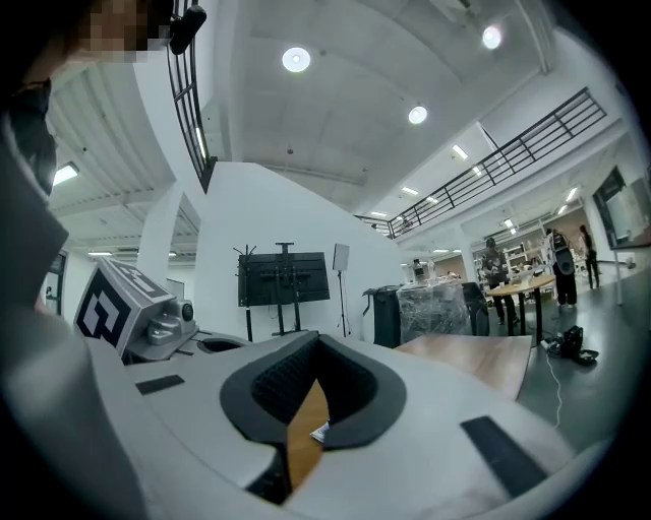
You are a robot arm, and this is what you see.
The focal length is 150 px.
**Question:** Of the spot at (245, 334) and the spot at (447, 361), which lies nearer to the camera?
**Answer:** The spot at (447, 361), it seems.

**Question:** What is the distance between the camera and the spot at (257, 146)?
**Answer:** Roughly 409 cm from the viewpoint.

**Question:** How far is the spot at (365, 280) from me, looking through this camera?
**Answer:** The spot at (365, 280) sits about 272 cm away.

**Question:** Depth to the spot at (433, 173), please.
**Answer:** 459 cm or so.

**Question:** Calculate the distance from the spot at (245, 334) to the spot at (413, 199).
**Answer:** 792 cm

